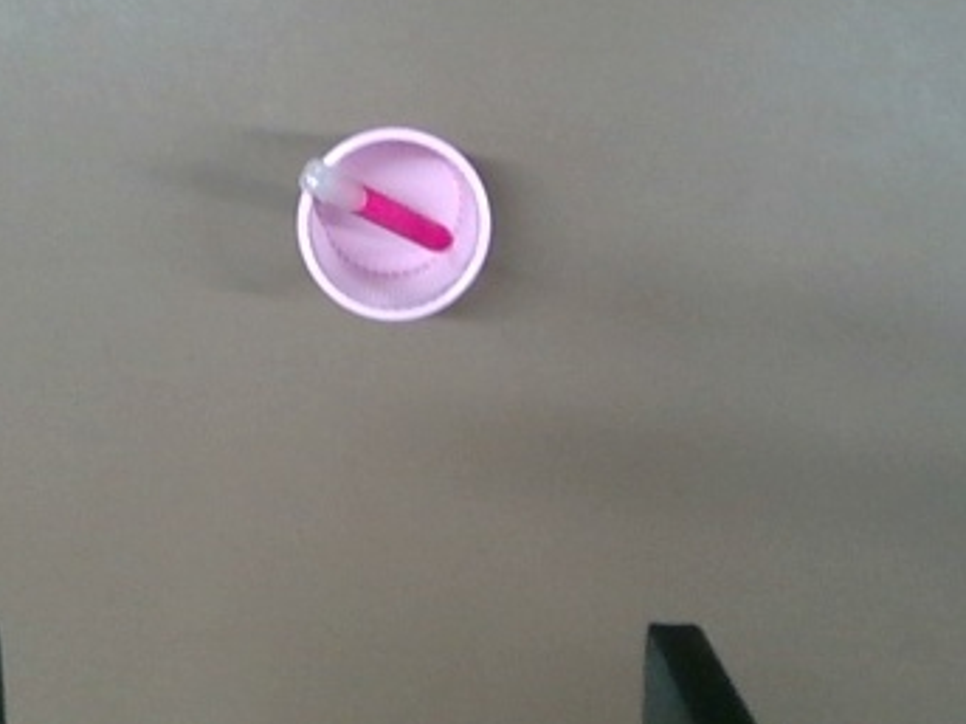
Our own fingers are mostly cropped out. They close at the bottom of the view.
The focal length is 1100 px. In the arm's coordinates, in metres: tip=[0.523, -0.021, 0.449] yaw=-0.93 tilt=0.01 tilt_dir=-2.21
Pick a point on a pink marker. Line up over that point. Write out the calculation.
Pink marker: at (325, 184)
Where the gripper would land: (374, 318)
Error right in the picture ≈ -0.020 m
Error up in the picture ≈ 0.076 m
Picture right, in the arm's axes = (cos(yaw), sin(yaw)) = (cos(-0.93), sin(-0.93)) = (0.598, -0.802)
Picture up, in the arm's axes = (-sin(yaw), cos(yaw)) = (0.802, 0.598)
Move = error right × picture right + error up × picture up = -0.020 × (0.598, -0.802) + 0.076 × (0.802, 0.598) = (0.049, 0.061) m
Goal = tip + move = (0.523, -0.021) + (0.049, 0.061) = (0.572, 0.040) m
Distance to move = √(0.049² + 0.061²) = 0.078 m
Already lined up (within 0.02 m)? 0.078 ≥ 0.02, so no
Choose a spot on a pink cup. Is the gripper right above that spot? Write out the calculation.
Pink cup: at (390, 283)
Where the gripper would land: (374, 318)
Error right in the picture ≈ 0.009 m
Error up in the picture ≈ 0.022 m
Picture right, in the arm's axes = (cos(yaw), sin(yaw)) = (cos(-0.93), sin(-0.93)) = (0.598, -0.802)
Picture up, in the arm's axes = (-sin(yaw), cos(yaw)) = (0.802, 0.598)
Move = error right × picture right + error up × picture up = 0.009 × (0.598, -0.802) + 0.022 × (0.802, 0.598) = (0.023, 0.006) m
Goal = tip + move = (0.523, -0.021) + (0.023, 0.006) = (0.546, -0.015) m
Distance to move = √(0.023² + 0.006²) = 0.024 m
Lined up (within 0.02 m)? 0.024 ≥ 0.02, so no
